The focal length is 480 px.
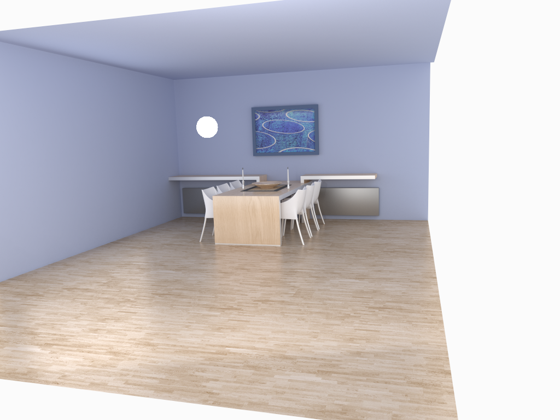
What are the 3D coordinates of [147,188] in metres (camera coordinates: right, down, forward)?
(-2.33, -0.37, 8.54)

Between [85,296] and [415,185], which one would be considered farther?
[415,185]

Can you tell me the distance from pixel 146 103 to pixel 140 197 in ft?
5.40

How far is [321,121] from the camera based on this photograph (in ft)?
28.8

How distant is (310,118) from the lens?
877cm

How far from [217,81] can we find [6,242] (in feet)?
16.3

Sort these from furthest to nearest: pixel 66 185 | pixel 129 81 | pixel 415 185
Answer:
pixel 415 185
pixel 129 81
pixel 66 185

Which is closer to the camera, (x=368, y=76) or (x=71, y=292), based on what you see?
(x=71, y=292)

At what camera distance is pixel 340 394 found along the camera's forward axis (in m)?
2.91

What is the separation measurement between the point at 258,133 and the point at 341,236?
2800 mm

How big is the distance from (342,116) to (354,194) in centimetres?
141

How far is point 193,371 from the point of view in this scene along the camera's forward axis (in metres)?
3.24

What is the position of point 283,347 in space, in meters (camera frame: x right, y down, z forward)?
(0.02, 1.01, 3.57)

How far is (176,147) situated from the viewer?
9567mm

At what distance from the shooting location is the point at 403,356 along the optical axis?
3.37 m

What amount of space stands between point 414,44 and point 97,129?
4662 mm

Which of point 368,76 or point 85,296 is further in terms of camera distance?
point 368,76

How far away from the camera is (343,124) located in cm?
870

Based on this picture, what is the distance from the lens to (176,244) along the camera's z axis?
23.7 ft

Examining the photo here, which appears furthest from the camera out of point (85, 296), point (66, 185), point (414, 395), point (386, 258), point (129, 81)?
point (129, 81)

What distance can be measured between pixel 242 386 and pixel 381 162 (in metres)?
6.27

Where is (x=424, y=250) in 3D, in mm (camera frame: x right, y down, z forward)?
(1900, 535, 6369)

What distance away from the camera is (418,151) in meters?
8.43
